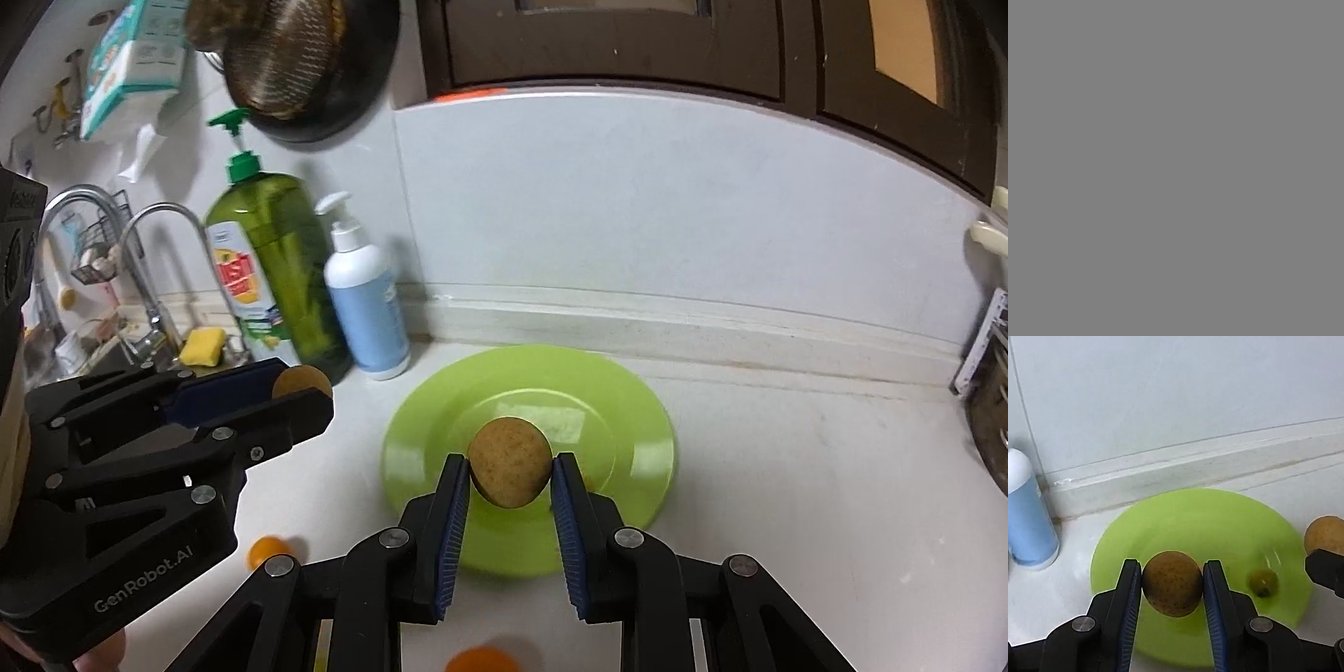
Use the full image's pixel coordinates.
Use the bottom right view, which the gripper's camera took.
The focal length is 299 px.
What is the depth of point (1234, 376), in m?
0.351
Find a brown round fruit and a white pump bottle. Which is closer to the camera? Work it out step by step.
Brown round fruit: at (1173, 581), depth ≈ 11.3 cm
White pump bottle: at (1012, 498), depth ≈ 23.9 cm
Compare the depths: 11.3 < 23.9
Closer to the camera: brown round fruit
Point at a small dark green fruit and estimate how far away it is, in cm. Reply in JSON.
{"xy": [1262, 581], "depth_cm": 25.6}
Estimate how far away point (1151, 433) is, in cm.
36.2
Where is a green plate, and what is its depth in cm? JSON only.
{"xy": [1199, 517], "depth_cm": 35.2}
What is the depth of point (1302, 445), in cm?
44.2
